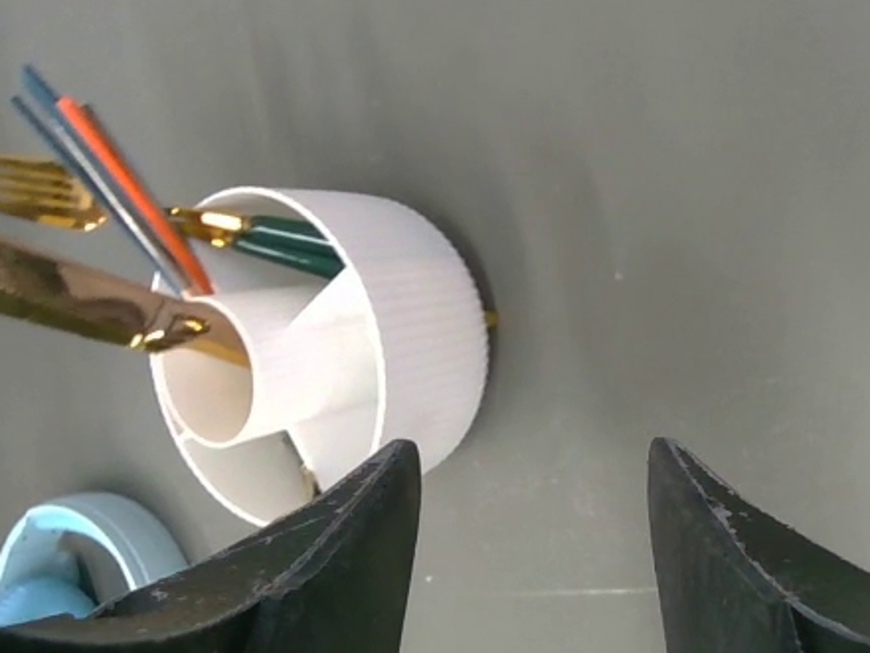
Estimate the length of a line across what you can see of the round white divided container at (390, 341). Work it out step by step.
True size ≈ 14.5 cm
Edges: (154, 387), (473, 281)
Apparent size = √((473 - 154)² + (387 - 281)²) = 336 px
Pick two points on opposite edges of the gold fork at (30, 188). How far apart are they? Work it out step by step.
True size ≈ 2.7 cm
Edges: (23, 219), (38, 159)
Apparent size = √((38 - 23)² + (219 - 159)²) = 62 px
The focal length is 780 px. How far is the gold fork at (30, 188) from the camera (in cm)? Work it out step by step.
Depth = focal length · true size / apparent size = 780 · 2.7 / 62 = 34.0 cm
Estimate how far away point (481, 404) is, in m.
0.395
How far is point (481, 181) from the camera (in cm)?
37.5
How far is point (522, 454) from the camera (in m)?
0.386
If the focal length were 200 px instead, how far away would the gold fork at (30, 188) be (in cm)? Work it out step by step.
Depth = focal length · true size / apparent size = 200 · 2.7 / 62 = 8.7 cm
